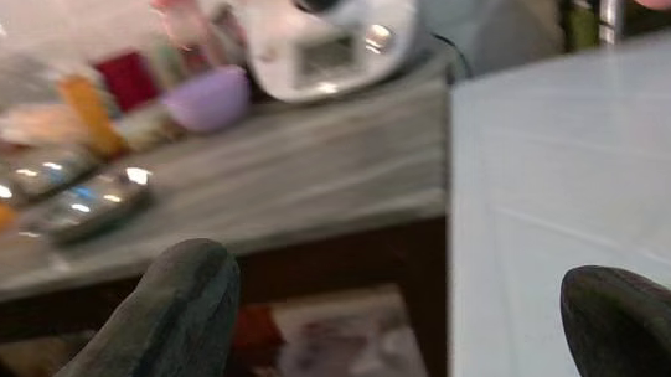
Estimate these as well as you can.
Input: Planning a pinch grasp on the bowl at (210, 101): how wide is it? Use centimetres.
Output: 13.4 centimetres or so.
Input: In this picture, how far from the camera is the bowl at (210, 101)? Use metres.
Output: 0.803 metres, roughly.
